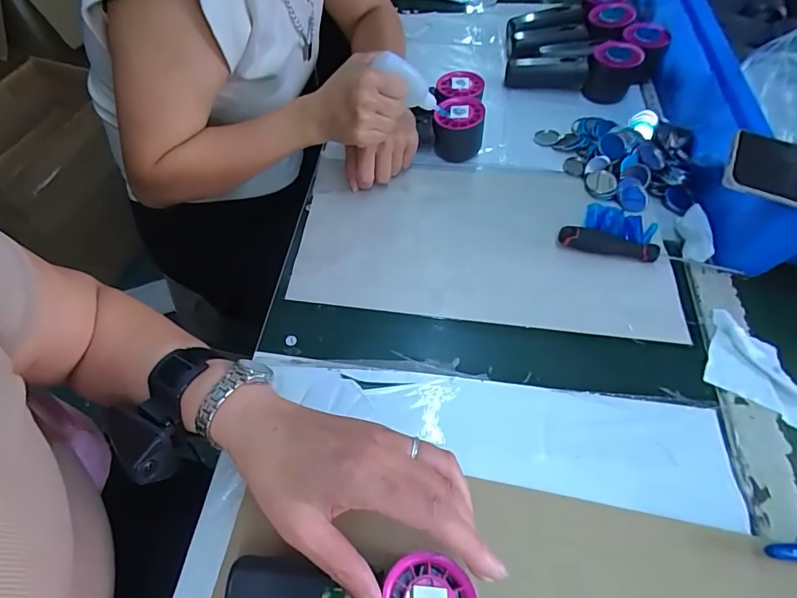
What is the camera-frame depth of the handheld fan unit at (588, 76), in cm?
59.3
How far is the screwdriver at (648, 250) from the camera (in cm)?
45.1
